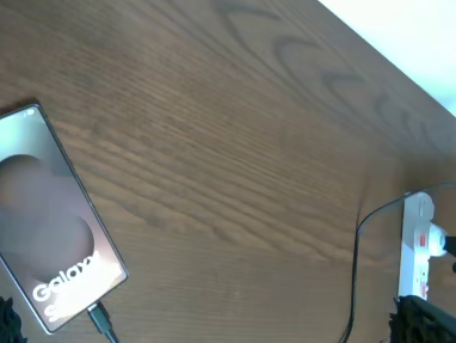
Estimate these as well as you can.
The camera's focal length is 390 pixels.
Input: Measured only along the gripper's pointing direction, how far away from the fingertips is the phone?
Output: 176 mm
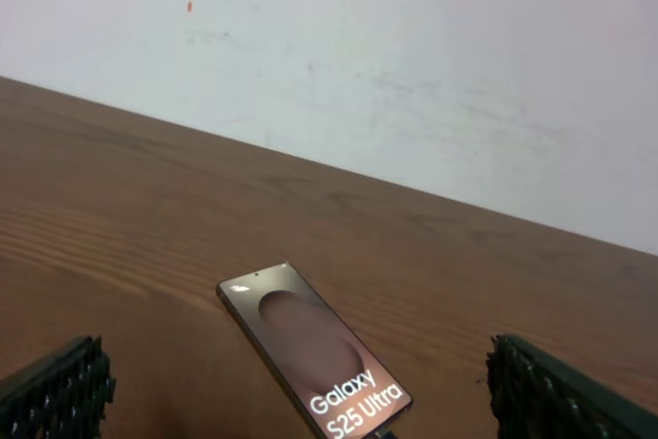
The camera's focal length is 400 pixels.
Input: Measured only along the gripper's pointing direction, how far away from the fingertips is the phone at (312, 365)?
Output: 140 mm
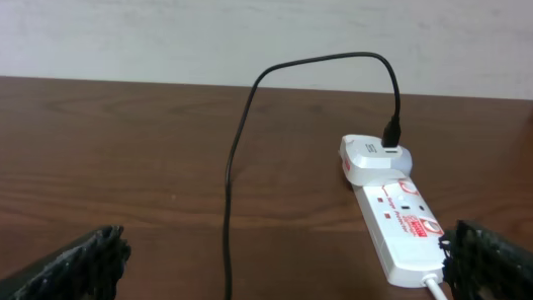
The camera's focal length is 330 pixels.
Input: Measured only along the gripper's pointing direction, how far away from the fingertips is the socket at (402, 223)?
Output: 167 mm
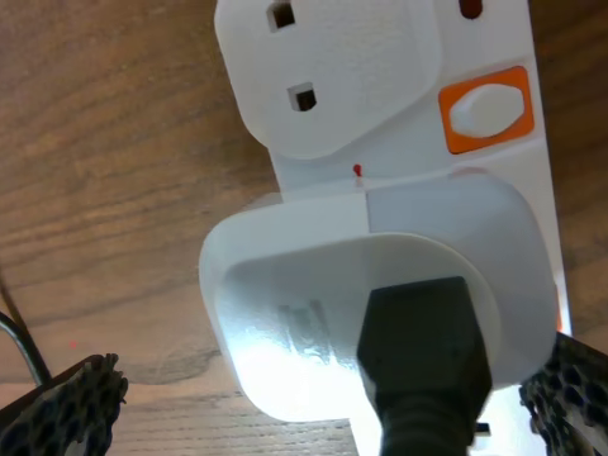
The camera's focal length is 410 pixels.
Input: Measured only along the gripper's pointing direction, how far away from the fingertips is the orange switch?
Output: 23 mm
